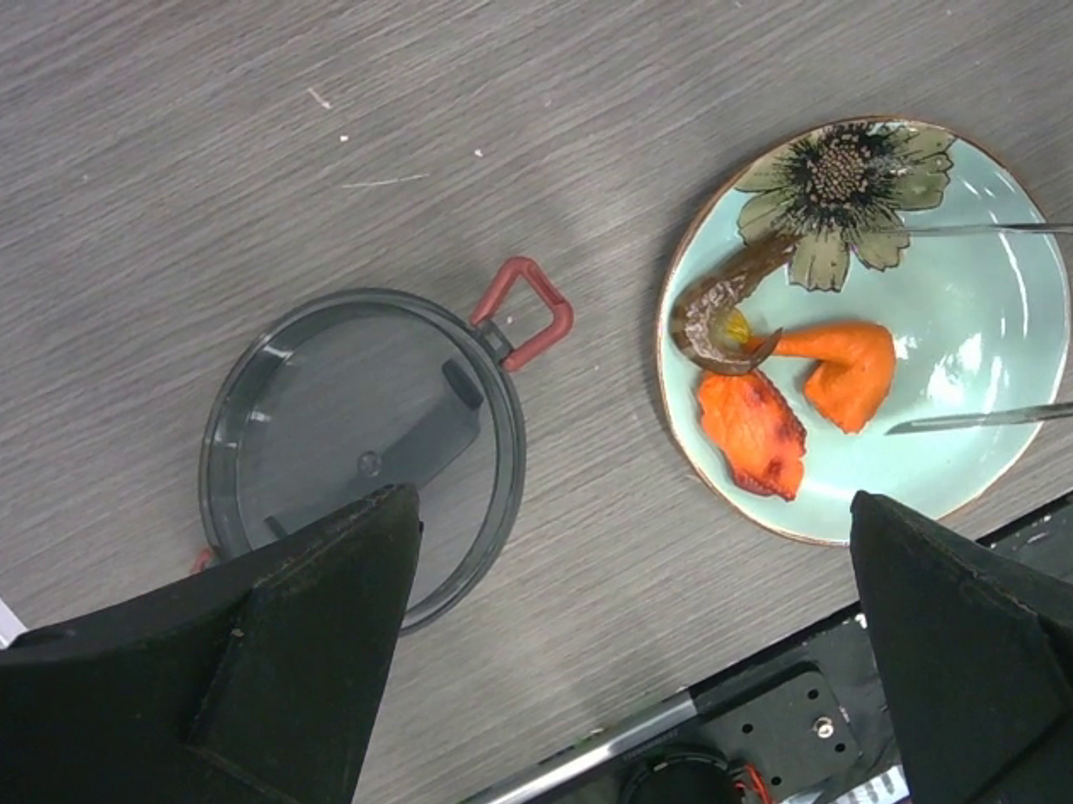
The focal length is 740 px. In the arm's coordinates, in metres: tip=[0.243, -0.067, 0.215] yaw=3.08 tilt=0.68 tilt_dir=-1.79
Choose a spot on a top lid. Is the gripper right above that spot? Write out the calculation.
Top lid: pixel (367, 404)
Where the gripper would land: (586, 364)
Gap right in the image: about -0.100 m
Gap up in the image: about -0.016 m
Image right, in the arm's axes = (cos(yaw), sin(yaw)) = (cos(3.08), sin(3.08)) = (-0.998, 0.062)
Image up, in the arm's axes = (-sin(yaw), cos(yaw)) = (-0.062, -0.998)
Move = gap right * image right + gap up * image up = -0.100 * (-0.998, 0.062) + (-0.016) * (-0.062, -0.998) = (0.101, 0.010) m
Goal = tip + move = (0.243, -0.067) + (0.101, 0.010) = (0.344, -0.057) m
Length of the move = sqrt(0.101^2 + 0.010^2) = 0.101 m
Lined up (within 0.02 m)? 0.101 >= 0.02, so no
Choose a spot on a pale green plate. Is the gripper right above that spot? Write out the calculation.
Pale green plate: pixel (968, 302)
Where the gripper would land: (586, 364)
Gap right in the image: about 0.184 m
Gap up in the image: about 0.028 m
Image right, in the arm's axes = (cos(yaw), sin(yaw)) = (cos(3.08), sin(3.08)) = (-0.998, 0.062)
Image up, in the arm's axes = (-sin(yaw), cos(yaw)) = (-0.062, -0.998)
Move = gap right * image right + gap up * image up = 0.184 * (-0.998, 0.062) + 0.028 * (-0.062, -0.998) = (-0.185, -0.017) m
Goal = tip + move = (0.243, -0.067) + (-0.185, -0.017) = (0.058, -0.084) m
Length of the move = sqrt((-0.185)^2 + (-0.017)^2) = 0.186 m
Lined up (within 0.02 m)? 0.186 >= 0.02, so no
